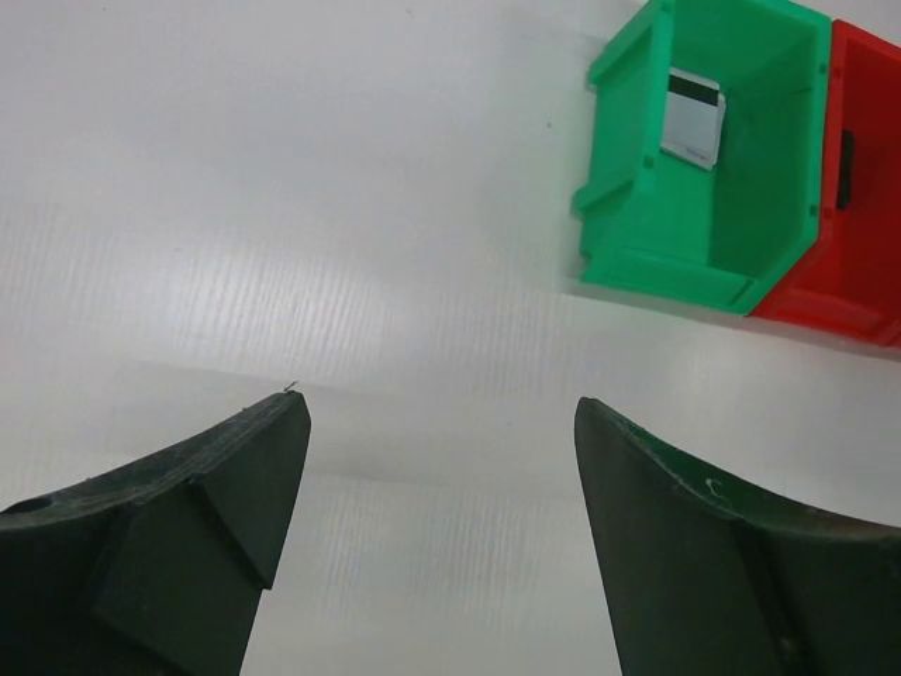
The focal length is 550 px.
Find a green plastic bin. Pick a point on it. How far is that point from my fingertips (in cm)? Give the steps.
Where the fingertips would meet: pixel (439, 403), depth: about 15.0 cm
Green plastic bin: pixel (680, 231), depth: about 37.5 cm
Forward = object depth - fingertip depth = 37.5 - 15.0 = 22.5 cm
Right of the fingertips: about 15.8 cm
Down from the fingertips: about -9.3 cm
Straight-line distance = sqrt(forward^2 + right^2 + down^2) = sqrt(22.5^2 + 15.8^2 + (-9.3)^2) = 29.0 cm
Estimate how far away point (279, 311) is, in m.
0.304
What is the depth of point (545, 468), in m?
0.342
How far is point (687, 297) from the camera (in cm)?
34.6
